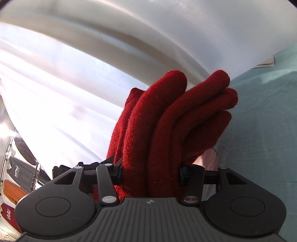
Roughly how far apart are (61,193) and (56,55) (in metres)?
0.541

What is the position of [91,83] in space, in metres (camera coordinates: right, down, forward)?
(-0.256, -0.184, 0.517)

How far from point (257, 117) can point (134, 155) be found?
0.761 ft

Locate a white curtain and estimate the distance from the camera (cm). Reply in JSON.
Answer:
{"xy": [74, 104], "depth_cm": 69.4}

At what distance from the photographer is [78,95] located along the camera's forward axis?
61.7 cm

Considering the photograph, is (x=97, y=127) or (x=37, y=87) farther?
(x=97, y=127)

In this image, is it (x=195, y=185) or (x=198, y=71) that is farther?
(x=198, y=71)

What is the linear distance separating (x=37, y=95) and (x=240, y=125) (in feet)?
3.371

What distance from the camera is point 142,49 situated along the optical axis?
0.338 metres

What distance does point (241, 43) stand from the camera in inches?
9.01

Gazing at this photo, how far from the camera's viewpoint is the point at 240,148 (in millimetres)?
206

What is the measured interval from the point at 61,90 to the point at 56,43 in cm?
32.8

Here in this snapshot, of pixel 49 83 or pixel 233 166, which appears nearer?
pixel 233 166

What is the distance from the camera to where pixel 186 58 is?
0.331m

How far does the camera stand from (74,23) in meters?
0.262

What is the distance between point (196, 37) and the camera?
263mm

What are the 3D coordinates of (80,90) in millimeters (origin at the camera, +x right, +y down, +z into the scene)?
(-338, -175, 572)

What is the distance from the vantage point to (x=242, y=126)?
0.734ft
